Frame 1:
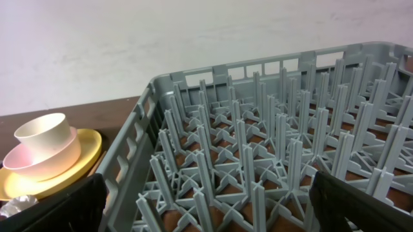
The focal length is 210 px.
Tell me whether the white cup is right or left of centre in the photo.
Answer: left
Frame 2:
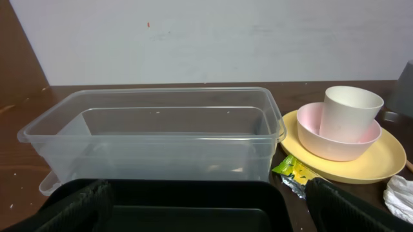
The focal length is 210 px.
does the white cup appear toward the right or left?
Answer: right
